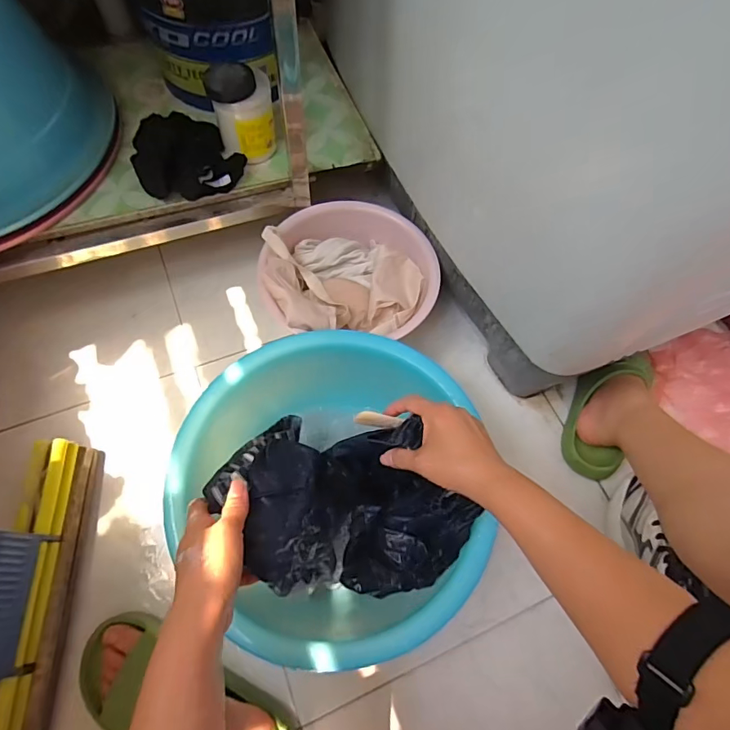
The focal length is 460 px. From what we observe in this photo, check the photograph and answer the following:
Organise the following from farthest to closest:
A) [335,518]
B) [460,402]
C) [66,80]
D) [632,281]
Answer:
[66,80]
[460,402]
[335,518]
[632,281]

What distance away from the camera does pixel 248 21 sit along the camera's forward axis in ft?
2.102

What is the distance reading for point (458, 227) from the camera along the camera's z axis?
60.1cm

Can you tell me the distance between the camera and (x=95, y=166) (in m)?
0.675

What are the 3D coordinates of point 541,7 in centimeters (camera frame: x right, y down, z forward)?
(14.8, -29.8, 38.1)

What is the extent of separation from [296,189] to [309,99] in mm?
195

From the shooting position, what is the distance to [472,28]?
44.4cm

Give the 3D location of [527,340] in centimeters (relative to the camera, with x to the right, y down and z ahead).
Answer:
(20.5, -3.0, 57.4)

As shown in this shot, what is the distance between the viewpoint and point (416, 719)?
552mm

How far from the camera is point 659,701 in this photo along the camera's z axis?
0.271 metres

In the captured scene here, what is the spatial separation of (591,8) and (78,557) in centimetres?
79.1

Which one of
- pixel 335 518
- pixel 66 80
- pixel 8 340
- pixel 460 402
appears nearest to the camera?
pixel 335 518

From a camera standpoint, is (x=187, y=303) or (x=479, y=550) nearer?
(x=479, y=550)

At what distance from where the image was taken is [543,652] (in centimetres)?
57.5

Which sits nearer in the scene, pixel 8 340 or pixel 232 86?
pixel 232 86

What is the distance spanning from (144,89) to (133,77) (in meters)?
0.039

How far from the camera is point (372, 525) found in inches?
22.21

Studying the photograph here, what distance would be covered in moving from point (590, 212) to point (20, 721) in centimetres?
78.8

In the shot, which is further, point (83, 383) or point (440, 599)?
point (83, 383)

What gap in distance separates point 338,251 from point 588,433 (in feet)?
1.527

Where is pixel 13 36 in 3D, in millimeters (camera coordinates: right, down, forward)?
(-443, -414, 575)

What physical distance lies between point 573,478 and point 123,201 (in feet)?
2.561

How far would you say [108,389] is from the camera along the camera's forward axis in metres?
0.698
